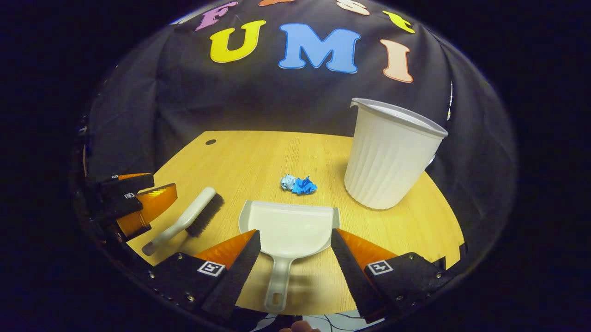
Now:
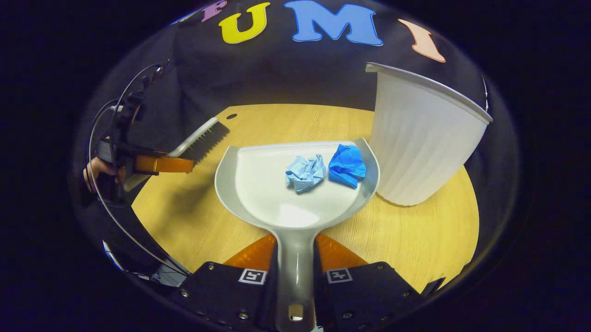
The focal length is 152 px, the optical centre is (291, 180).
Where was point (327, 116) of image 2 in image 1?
[301, 140]
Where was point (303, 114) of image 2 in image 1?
[281, 137]
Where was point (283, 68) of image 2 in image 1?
[269, 96]
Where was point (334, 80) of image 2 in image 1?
[309, 110]
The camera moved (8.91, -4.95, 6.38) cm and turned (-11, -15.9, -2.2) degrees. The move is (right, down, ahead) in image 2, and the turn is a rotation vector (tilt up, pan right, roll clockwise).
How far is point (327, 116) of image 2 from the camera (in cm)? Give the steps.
Same point in image 1: (301, 140)
Lens distortion: too large to triangulate
Depth ≈ 45.1 cm
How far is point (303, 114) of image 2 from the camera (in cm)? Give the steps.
Same point in image 1: (281, 137)
Lens distortion: too large to triangulate
Depth ≈ 47.9 cm
